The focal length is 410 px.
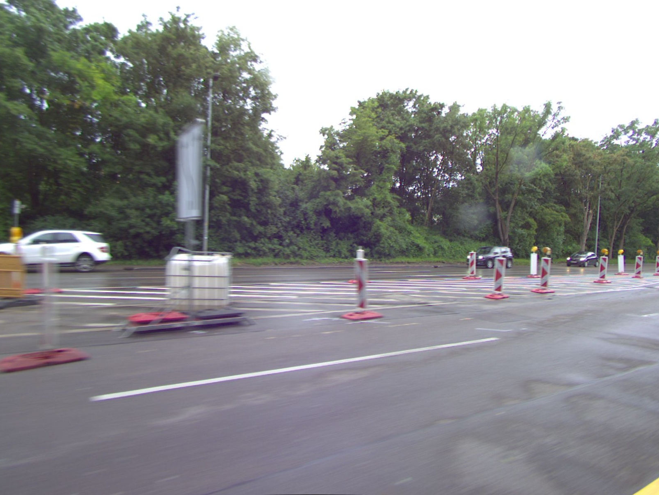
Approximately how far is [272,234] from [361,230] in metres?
7.55

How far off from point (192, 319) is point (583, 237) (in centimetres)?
5810

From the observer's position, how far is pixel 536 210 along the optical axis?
4395cm

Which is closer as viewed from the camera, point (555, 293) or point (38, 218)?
point (555, 293)

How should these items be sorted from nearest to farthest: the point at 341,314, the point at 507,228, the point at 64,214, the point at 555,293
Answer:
the point at 341,314 → the point at 555,293 → the point at 64,214 → the point at 507,228

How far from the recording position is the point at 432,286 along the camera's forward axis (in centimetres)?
1437

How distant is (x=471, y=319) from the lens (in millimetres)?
8705

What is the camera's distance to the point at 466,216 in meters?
36.2

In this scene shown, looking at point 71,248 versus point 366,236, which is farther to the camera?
point 366,236

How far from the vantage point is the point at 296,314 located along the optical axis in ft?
27.9

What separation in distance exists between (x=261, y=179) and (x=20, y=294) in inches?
704

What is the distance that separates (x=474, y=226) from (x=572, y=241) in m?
14.6

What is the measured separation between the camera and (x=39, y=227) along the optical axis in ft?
67.6

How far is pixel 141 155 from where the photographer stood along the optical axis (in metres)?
25.6

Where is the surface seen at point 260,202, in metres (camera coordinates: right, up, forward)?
(-4.40, 2.71, 25.46)

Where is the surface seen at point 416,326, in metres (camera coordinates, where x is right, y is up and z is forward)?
(1.65, -1.45, 7.79)

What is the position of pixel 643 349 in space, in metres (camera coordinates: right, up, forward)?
(4.92, -1.54, 6.53)

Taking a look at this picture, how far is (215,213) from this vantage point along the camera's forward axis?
23.6 meters

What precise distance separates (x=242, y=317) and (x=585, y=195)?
201ft

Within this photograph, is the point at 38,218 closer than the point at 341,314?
No

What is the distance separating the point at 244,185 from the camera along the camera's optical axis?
81.4 feet

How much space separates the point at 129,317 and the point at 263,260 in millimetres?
18377

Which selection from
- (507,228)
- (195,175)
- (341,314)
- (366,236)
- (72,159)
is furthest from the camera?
(507,228)
